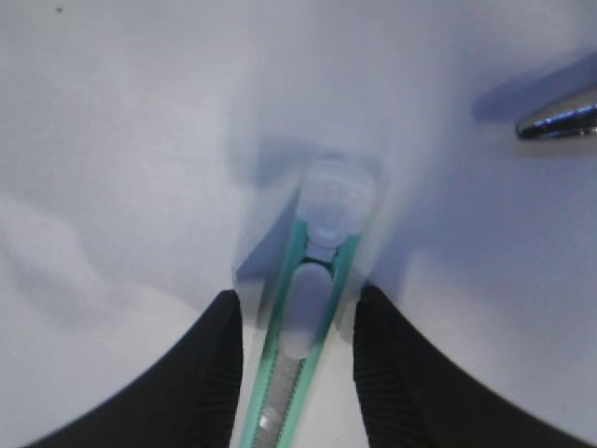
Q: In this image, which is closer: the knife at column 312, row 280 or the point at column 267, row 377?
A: knife at column 312, row 280
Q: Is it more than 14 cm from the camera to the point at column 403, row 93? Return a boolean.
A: false
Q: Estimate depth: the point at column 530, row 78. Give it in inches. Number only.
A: 3.6
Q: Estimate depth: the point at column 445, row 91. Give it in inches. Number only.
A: 3.7
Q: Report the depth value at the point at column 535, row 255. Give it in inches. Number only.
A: 4.2
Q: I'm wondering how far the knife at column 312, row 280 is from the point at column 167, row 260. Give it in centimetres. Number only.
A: 4.4
